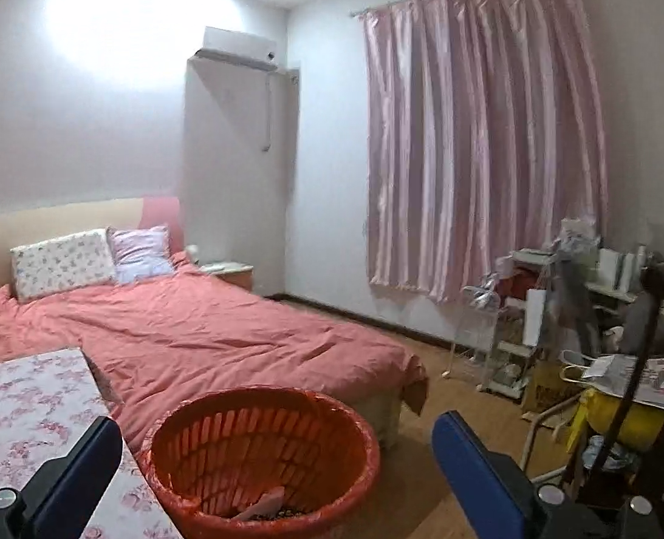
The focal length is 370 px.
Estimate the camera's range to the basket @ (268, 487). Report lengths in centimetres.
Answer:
51.5cm
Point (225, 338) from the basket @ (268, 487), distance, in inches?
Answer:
34.8in
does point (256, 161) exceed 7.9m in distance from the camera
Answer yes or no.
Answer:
no
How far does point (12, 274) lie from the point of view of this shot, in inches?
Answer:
66.2in
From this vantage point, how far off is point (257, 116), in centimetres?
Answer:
314.3cm
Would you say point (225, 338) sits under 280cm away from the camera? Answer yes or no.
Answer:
yes
